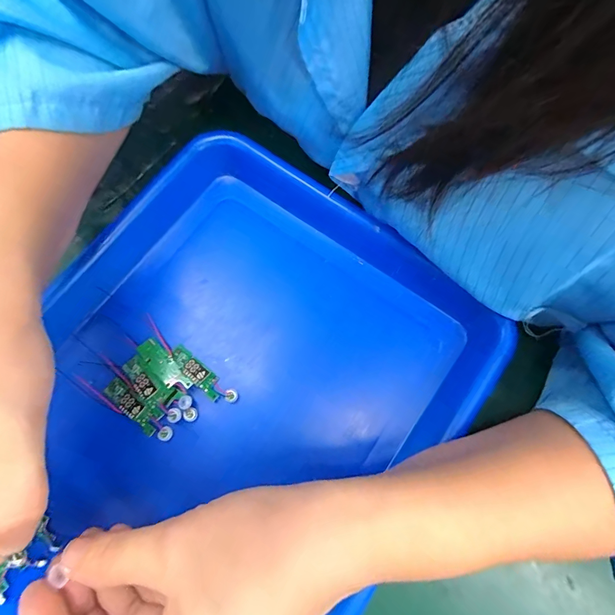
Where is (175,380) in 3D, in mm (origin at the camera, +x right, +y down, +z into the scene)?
(-80, 44, 228)

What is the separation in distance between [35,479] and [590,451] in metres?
0.217

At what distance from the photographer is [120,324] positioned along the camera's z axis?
242 millimetres

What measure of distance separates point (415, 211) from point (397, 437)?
0.438ft

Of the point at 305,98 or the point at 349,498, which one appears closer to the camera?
the point at 349,498

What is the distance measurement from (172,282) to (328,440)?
151 mm

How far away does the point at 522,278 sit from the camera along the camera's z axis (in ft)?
0.603

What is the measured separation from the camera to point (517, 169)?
0.145 metres

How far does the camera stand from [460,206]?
0.574 ft

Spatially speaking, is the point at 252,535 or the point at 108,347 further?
the point at 108,347

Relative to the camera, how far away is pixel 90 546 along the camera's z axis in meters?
0.146

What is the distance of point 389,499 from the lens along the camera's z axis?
142mm

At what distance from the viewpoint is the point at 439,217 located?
18.7 centimetres

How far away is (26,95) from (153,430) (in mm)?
186

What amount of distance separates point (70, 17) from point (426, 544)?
0.299m

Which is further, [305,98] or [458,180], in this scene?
[305,98]

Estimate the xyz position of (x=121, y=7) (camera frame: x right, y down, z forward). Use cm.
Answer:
(-9.7, -15.6, 19.5)

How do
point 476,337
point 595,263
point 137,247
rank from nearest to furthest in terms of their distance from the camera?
point 595,263 < point 476,337 < point 137,247

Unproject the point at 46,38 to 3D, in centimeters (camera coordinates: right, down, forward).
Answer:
(-13.1, -13.5, 18.9)

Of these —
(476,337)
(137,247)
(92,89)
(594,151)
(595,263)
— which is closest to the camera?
(594,151)

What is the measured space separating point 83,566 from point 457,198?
21.5 cm

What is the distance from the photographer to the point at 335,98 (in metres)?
0.193

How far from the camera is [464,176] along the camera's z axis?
6.47 inches
